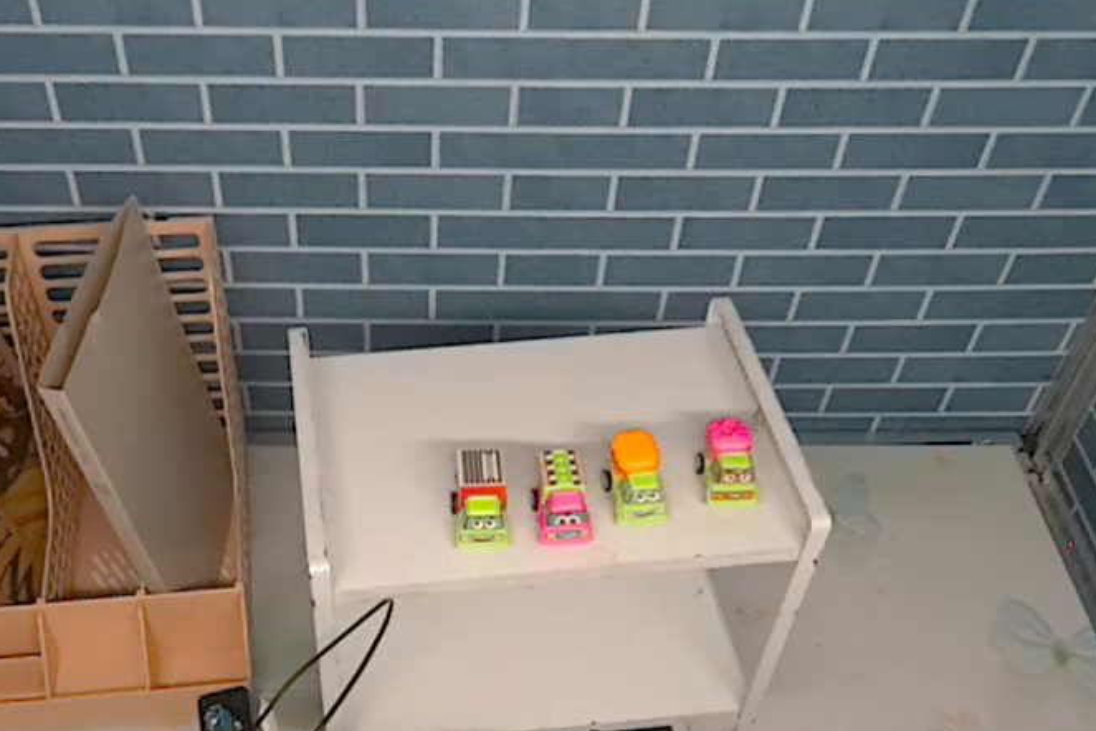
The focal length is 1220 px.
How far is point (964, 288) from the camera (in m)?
1.13
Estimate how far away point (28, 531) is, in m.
1.06
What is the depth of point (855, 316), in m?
1.15
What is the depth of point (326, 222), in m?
1.06
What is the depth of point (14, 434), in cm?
105.9
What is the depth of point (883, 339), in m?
1.19
